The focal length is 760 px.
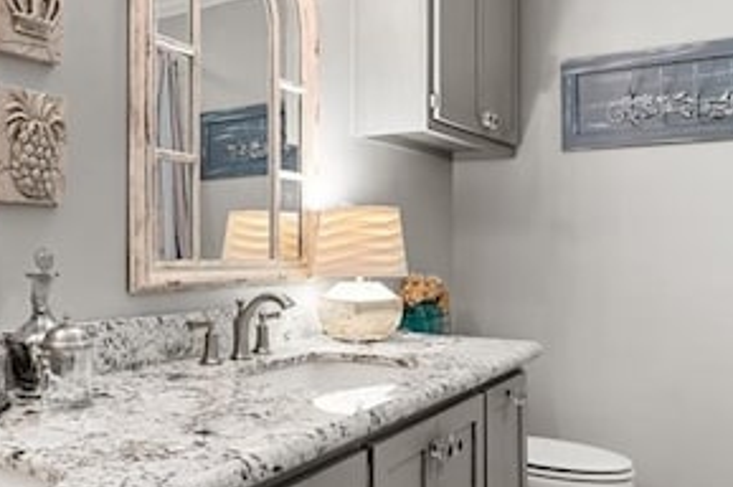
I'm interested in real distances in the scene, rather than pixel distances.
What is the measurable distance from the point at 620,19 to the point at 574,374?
1350 mm

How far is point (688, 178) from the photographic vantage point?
2.95m

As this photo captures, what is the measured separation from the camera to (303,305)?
223 cm

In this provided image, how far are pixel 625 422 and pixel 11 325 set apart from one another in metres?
2.40

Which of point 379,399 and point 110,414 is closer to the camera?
point 110,414

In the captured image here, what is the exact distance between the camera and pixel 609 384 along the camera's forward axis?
305 cm

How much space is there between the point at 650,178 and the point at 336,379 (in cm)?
165

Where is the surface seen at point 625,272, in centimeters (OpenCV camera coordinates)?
(92, 11, 304)

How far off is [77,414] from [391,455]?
54 cm

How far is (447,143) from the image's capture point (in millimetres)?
2903

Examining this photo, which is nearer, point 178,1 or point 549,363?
point 178,1

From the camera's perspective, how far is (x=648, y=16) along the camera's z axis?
3.04m

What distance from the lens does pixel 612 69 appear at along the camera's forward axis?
306 cm

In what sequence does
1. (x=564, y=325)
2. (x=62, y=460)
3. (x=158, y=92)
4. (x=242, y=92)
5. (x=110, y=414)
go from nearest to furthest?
(x=62, y=460), (x=110, y=414), (x=158, y=92), (x=242, y=92), (x=564, y=325)

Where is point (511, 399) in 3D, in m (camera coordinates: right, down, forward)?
(0.34, 0.39, 1.97)

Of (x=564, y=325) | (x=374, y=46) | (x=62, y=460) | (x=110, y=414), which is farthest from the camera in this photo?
(x=564, y=325)

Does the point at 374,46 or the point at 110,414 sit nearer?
the point at 110,414

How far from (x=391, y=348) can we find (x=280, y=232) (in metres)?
0.44

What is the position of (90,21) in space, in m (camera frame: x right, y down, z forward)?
(-0.56, -0.45, 1.46)

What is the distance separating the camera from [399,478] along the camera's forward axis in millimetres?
1360

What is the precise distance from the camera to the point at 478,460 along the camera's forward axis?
5.72 feet

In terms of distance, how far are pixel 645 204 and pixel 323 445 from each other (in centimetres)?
225

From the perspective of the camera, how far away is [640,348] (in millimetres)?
3010
